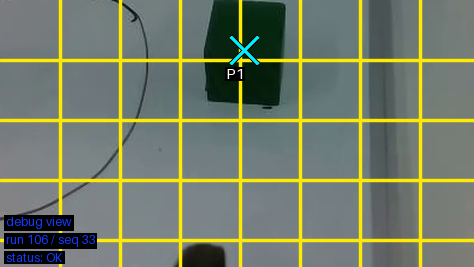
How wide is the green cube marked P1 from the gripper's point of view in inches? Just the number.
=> 2.0
